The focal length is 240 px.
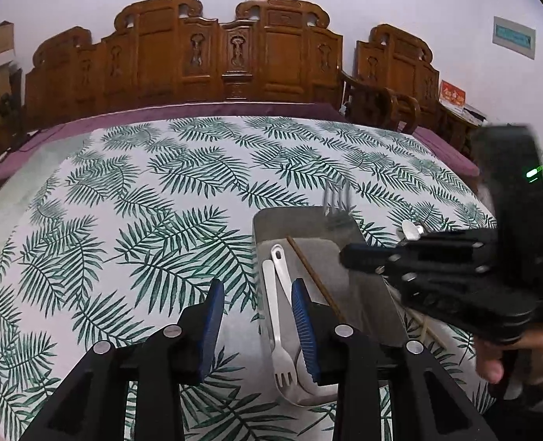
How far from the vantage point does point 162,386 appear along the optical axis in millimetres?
52

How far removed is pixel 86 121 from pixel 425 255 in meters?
1.52

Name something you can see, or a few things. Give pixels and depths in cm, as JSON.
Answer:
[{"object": "white plastic fork", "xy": [276, 335], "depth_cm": 21.5}, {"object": "steel tray", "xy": [290, 221], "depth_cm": 29.4}, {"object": "brown chopstick", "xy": [314, 278], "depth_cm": 27.0}, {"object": "white spoon", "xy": [280, 264], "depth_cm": 26.4}]

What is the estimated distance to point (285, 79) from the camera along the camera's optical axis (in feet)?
3.82

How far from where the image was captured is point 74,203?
32.6cm

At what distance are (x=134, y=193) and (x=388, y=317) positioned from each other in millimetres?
404

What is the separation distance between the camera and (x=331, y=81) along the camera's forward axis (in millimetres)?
1193

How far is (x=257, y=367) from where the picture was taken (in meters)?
0.19

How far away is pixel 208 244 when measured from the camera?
0.30m

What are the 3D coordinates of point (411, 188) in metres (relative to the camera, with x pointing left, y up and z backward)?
(-0.310, 0.072, -0.466)

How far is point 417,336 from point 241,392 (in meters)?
0.20

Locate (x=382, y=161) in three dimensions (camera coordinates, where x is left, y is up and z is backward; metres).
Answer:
(-0.275, 0.145, -0.537)

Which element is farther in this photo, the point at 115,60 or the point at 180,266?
the point at 115,60

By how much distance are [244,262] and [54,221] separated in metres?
0.35

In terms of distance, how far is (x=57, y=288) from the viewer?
0.21 metres

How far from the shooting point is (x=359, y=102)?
1.01 metres

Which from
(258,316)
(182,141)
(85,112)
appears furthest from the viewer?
(85,112)
